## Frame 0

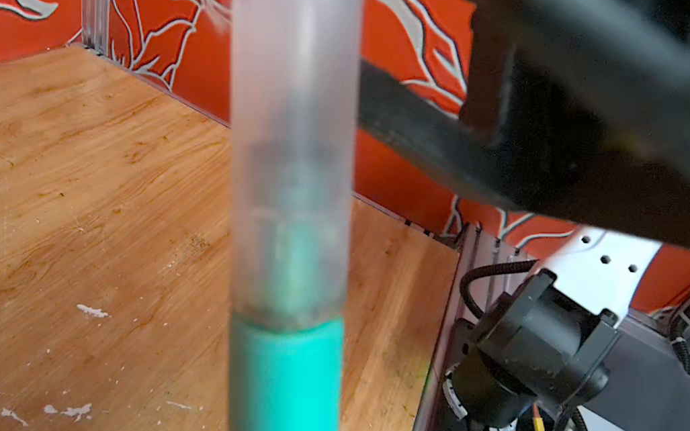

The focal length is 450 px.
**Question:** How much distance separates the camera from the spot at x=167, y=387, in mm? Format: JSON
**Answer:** {"estimate_mm": 351}

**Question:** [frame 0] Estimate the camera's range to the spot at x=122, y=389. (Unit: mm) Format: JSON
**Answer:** {"estimate_mm": 334}

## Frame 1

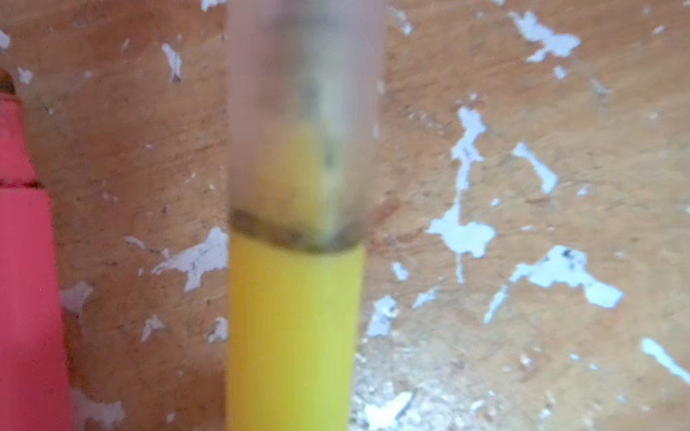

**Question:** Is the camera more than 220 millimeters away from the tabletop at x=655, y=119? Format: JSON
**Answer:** {"estimate": false}

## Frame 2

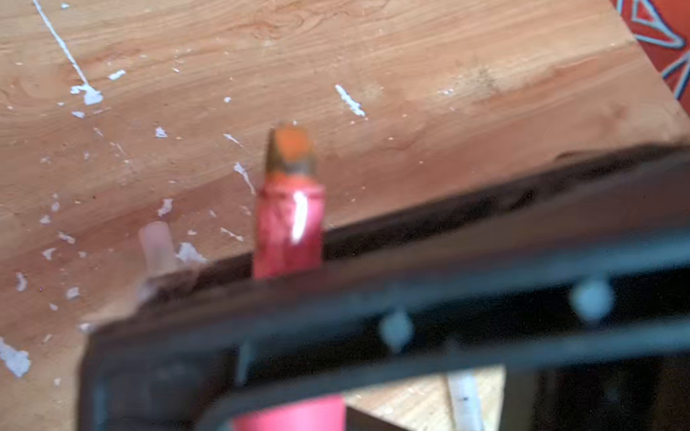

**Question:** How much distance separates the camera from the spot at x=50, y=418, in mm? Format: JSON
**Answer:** {"estimate_mm": 185}

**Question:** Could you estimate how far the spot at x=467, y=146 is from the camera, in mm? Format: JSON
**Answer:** {"estimate_mm": 371}

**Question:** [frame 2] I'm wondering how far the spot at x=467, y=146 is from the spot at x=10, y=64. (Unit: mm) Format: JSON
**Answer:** {"estimate_mm": 314}

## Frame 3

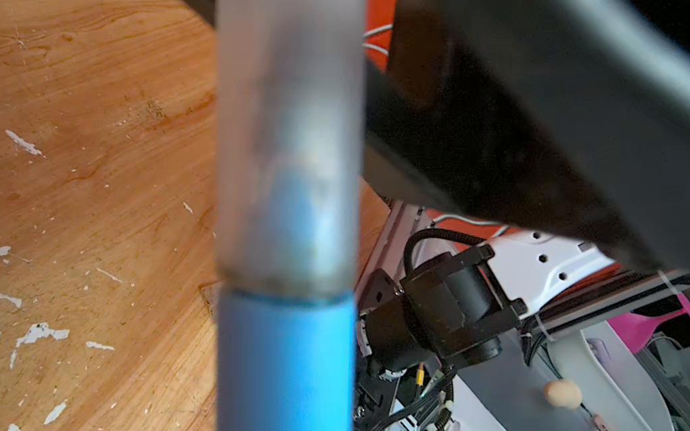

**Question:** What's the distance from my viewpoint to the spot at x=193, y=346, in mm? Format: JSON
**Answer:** {"estimate_mm": 327}

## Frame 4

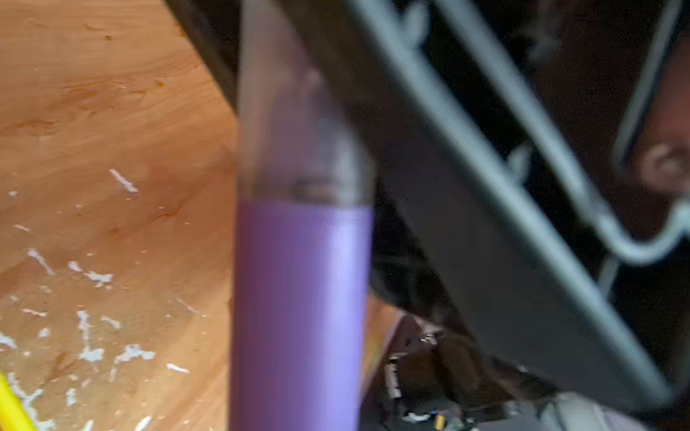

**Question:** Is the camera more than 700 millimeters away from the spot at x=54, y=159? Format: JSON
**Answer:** {"estimate": false}

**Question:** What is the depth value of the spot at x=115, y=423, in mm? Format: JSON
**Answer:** {"estimate_mm": 282}

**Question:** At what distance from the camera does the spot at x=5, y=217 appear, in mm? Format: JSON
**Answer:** {"estimate_mm": 280}

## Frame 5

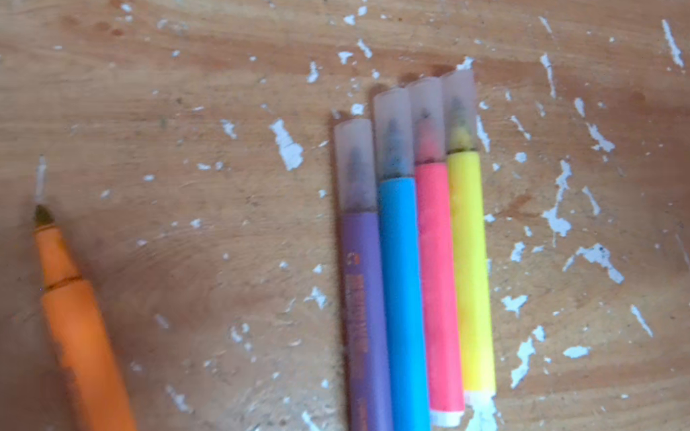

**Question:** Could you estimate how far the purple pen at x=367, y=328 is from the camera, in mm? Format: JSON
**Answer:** {"estimate_mm": 174}

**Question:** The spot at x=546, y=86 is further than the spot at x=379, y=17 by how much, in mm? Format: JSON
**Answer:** {"estimate_mm": 40}

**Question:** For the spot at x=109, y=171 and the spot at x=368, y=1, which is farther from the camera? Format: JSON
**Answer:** {"estimate": "spot at x=368, y=1"}

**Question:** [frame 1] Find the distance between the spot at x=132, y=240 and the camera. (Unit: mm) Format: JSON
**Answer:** {"estimate_mm": 100}

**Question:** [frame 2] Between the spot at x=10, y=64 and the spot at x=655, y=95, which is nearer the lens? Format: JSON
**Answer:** {"estimate": "spot at x=10, y=64"}

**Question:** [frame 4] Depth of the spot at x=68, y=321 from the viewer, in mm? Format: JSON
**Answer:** {"estimate_mm": 284}

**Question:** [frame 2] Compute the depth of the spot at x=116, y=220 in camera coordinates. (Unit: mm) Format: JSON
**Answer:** {"estimate_mm": 228}

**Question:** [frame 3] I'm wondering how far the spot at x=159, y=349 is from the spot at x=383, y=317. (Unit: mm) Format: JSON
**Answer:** {"estimate_mm": 219}

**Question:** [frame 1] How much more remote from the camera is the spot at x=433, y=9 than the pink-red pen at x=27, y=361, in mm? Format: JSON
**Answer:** {"estimate_mm": 43}

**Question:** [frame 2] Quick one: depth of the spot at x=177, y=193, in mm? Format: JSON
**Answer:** {"estimate_mm": 249}

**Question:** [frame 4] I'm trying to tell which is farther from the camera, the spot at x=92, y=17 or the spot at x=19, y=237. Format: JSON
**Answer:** {"estimate": "spot at x=92, y=17"}

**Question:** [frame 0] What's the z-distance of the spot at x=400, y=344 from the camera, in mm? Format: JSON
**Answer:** {"estimate_mm": 488}

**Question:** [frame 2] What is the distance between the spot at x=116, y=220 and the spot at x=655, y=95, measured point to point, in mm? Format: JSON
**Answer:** {"estimate_mm": 527}

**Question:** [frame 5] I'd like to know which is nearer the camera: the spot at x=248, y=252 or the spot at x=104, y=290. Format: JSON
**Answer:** {"estimate": "spot at x=104, y=290"}

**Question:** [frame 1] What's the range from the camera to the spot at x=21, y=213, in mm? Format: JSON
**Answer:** {"estimate_mm": 84}

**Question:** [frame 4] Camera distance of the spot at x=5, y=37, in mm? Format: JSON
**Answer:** {"estimate_mm": 339}

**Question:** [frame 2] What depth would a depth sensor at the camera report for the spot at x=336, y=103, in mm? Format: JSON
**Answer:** {"estimate_mm": 326}

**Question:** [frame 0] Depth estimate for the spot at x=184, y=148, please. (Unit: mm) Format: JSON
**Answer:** {"estimate_mm": 610}

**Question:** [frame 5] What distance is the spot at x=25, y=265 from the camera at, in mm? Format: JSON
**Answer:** {"estimate_mm": 134}

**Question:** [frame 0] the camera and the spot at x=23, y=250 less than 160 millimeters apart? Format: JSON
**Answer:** {"estimate": false}

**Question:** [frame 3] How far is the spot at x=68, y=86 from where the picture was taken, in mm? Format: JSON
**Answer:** {"estimate_mm": 362}

